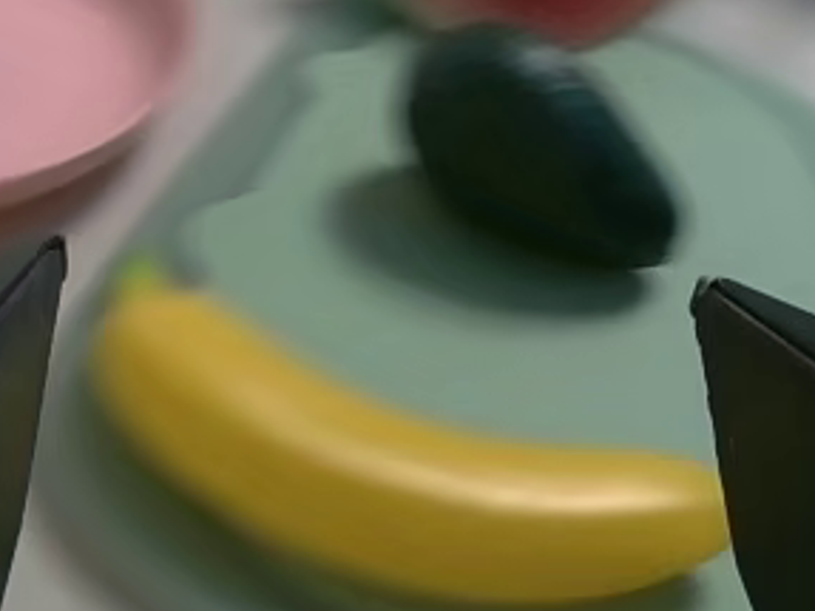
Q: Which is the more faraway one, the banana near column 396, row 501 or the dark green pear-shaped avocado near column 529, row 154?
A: The dark green pear-shaped avocado
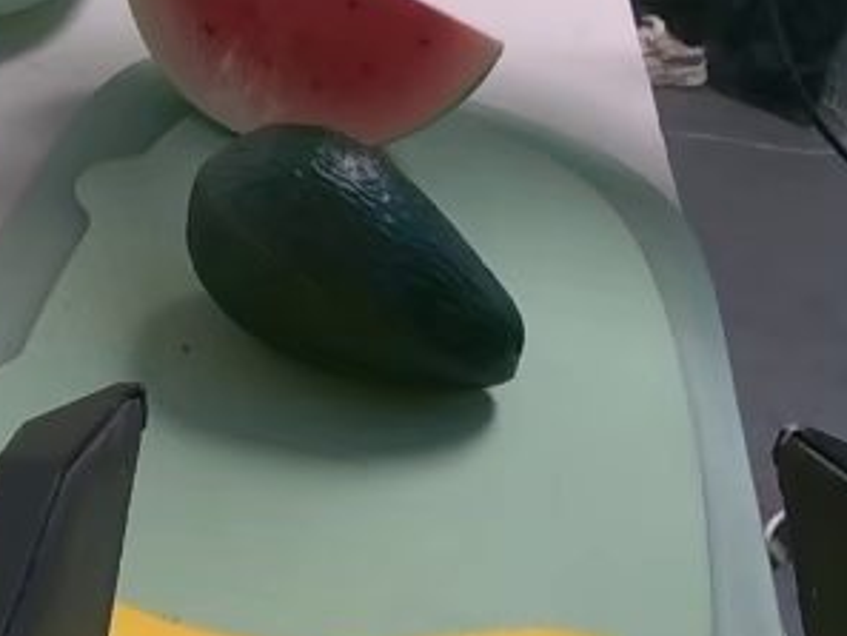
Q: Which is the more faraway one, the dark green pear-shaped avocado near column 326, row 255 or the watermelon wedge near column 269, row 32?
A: The watermelon wedge
